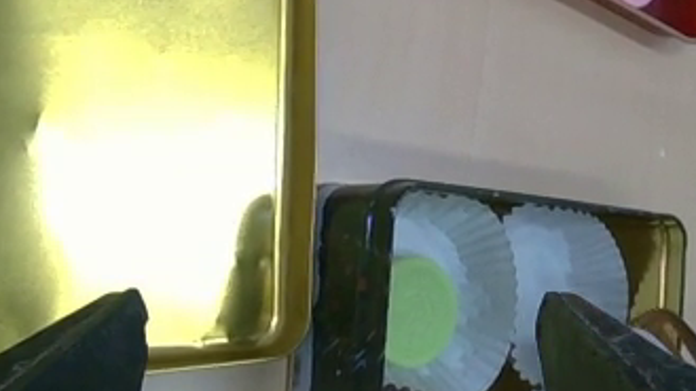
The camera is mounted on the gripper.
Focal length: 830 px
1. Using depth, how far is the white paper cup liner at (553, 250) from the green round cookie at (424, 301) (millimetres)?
74
